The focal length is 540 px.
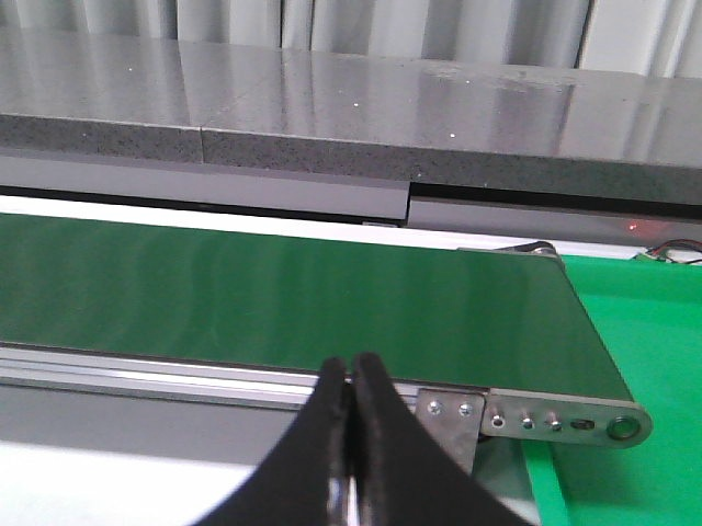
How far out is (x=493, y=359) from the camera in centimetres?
29.7

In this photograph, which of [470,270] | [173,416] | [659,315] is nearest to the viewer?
[173,416]

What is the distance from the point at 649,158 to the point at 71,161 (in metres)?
0.610

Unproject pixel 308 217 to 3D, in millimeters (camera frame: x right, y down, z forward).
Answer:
(-43, -37, 605)

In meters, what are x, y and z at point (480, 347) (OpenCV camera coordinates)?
(0.075, 0.055, 0.306)

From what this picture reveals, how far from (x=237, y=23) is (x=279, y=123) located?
1.941ft

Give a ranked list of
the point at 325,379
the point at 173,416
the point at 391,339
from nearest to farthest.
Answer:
the point at 325,379
the point at 391,339
the point at 173,416

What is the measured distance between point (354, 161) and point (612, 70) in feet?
2.481

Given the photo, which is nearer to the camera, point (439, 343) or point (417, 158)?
point (439, 343)

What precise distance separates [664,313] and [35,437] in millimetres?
485

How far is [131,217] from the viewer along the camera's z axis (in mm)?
586

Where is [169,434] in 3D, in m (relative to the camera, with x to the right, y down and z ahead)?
(-0.109, 0.112, 0.332)

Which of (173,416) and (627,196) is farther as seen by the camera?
(627,196)

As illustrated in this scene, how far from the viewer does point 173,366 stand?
0.932 ft

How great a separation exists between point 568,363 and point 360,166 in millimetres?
320

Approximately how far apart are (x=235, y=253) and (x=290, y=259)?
0.040 meters

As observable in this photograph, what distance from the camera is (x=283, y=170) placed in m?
0.569

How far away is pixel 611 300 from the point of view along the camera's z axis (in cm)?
48.5

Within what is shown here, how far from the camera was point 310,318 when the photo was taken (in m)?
0.322

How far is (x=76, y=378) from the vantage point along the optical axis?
29.0 cm

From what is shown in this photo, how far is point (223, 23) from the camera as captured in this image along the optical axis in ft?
3.584

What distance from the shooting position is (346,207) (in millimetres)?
594

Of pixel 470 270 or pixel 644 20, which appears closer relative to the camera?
pixel 470 270
